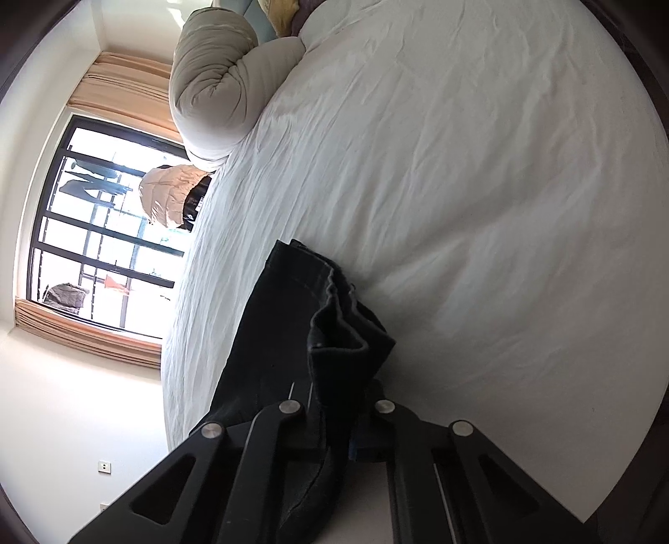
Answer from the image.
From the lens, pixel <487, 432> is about 8 centimetres away.
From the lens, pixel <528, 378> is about 7 centimetres away.
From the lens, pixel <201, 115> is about 55 centimetres away.
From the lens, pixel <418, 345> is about 11 centimetres away.
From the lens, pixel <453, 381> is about 9 centimetres away.
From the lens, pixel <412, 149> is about 14 centimetres away.
